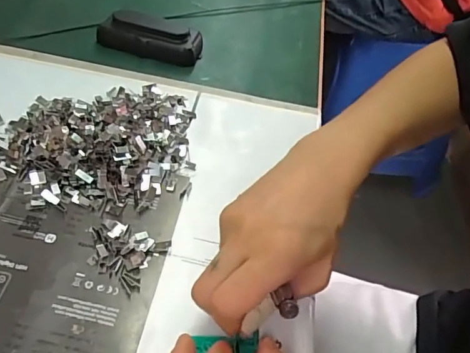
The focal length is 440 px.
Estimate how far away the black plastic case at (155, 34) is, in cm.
46.6
